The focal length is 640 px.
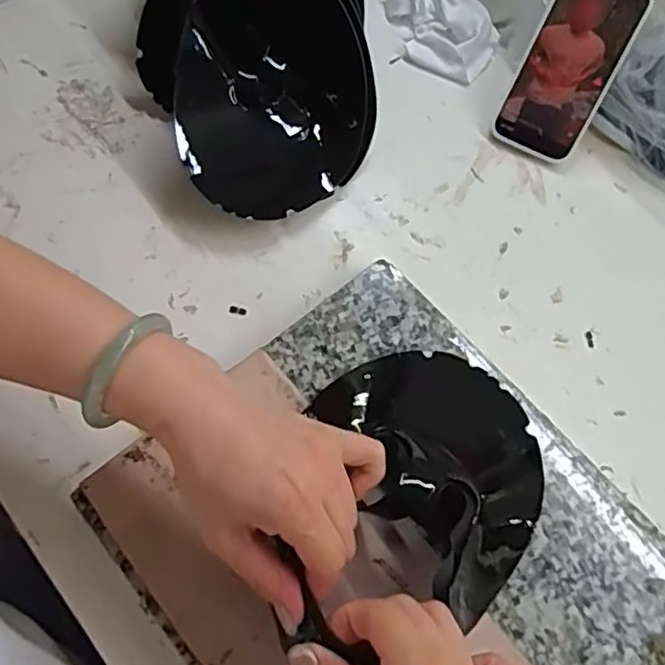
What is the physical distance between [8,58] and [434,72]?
406 mm

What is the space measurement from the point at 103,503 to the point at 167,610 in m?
0.07

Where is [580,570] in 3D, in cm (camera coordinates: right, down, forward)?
(16.1, 15.3, 43.5)

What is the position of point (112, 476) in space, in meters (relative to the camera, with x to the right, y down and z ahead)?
(-0.139, 0.089, 0.418)

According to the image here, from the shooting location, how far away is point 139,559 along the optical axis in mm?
405

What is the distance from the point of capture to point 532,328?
0.53 meters

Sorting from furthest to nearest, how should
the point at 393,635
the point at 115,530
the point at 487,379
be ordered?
the point at 487,379 → the point at 115,530 → the point at 393,635

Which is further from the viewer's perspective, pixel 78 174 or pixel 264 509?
pixel 78 174

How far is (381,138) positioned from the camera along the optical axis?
58.5 centimetres

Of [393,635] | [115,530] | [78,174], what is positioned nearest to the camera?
[393,635]

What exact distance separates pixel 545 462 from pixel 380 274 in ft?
0.59

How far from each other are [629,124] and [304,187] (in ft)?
1.04

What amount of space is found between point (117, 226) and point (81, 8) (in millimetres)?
258

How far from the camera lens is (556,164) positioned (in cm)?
60.0

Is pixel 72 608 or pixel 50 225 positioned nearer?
pixel 72 608

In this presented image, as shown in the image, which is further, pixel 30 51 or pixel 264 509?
pixel 30 51

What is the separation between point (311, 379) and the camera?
0.46 metres

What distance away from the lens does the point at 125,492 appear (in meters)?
0.41

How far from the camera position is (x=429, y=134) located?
59.9 centimetres

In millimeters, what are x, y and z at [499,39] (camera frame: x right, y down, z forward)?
(176, -310, 652)

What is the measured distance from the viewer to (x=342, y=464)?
351 millimetres

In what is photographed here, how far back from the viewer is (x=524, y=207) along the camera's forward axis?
58.0 centimetres

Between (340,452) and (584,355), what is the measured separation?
0.868ft
